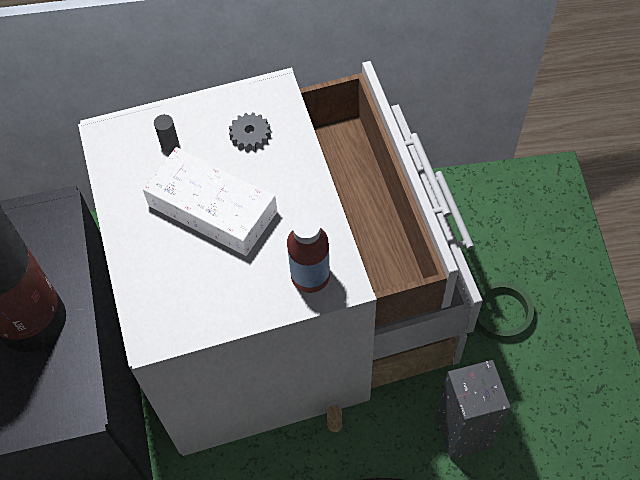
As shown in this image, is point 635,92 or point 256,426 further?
point 635,92

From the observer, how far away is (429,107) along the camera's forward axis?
6.124 feet

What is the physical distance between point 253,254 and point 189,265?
3.11 inches

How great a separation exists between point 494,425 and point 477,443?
74mm

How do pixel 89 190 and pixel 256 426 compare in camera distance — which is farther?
pixel 89 190

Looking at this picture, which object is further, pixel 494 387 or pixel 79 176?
pixel 79 176

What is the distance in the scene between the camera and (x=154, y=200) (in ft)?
3.700

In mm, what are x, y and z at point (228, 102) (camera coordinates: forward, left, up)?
(1230, 123, 185)

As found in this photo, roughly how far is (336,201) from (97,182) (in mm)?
309

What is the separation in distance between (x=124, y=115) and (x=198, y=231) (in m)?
0.213

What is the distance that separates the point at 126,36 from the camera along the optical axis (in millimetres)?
1575

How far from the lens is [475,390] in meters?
1.204

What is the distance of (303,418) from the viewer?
1.383 meters

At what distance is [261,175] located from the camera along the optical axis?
1.172 meters

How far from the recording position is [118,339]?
4.297 ft

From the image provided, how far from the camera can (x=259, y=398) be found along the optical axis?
1.253 metres

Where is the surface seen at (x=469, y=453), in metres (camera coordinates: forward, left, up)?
(1.350, -0.221, -0.316)

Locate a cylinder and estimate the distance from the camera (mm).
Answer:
(334, 418), 1329 mm
